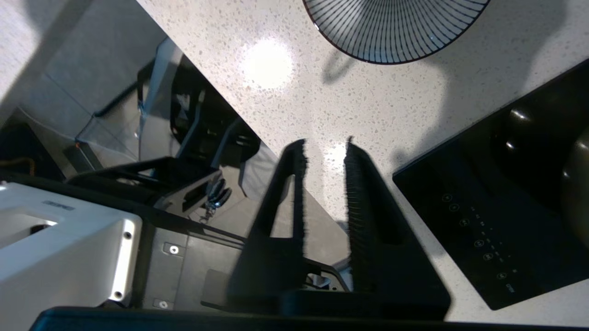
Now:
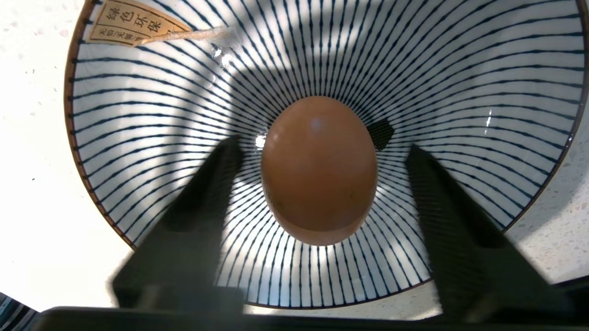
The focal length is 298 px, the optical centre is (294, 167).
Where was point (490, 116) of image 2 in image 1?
out of view
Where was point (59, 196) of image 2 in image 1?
[273, 30]
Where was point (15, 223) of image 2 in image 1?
[253, 53]
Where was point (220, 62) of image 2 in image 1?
out of view
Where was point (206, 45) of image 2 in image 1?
out of view
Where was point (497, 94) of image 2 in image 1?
out of view
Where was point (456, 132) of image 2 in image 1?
out of view
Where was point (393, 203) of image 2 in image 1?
out of view
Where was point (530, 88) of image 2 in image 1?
out of view
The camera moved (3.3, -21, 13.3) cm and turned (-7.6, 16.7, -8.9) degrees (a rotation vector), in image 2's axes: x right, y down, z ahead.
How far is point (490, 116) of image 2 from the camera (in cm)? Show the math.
In image 1: out of view, so can't triangulate
Depth ≈ 12.4 cm
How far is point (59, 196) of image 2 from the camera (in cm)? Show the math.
In image 1: (273, 30)
Lens distortion: small
Without the rotation = (273, 30) rotated by (7.6, -16.7, 8.9) degrees = (205, -40)
Shift in y = -40 - 196 = -236 px
Pixels from centre = -40 - 167 = -207 px
Depth = (focal length · move down - pixels from centre · move ahead) / shift = (298 · (-21) - (-207) · 13.3) / (-236) = (-6258 - (-2753.1)) / (-236) = -3504.9 / (-236) = 14.9 cm
